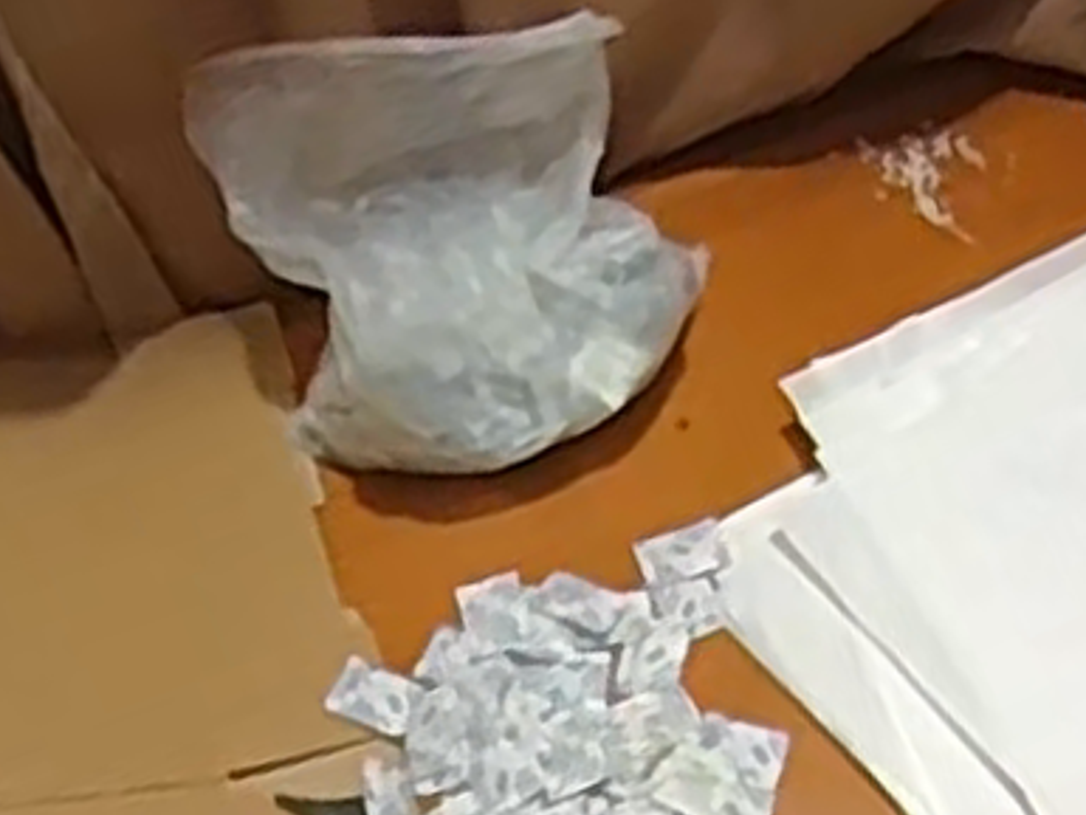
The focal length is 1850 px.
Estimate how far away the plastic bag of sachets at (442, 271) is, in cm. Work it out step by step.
Edges: (368, 36), (526, 462)
Real span ≈ 20.9 cm
Span in the image = √((526 − 368)² + (462 − 36)²) = 454 px
Depth = focal length × real span / span in the image = 1850 × 20.9 / 454 = 85.2 cm
